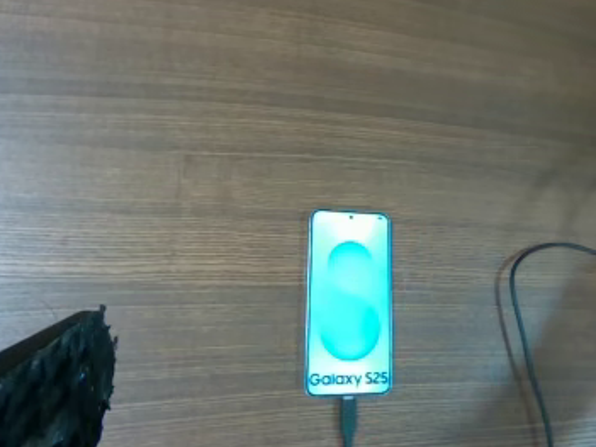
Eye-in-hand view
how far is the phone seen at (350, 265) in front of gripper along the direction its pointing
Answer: approx. 30.0 centimetres
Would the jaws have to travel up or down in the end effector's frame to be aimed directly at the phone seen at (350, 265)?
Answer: down
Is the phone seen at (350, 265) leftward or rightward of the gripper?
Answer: left
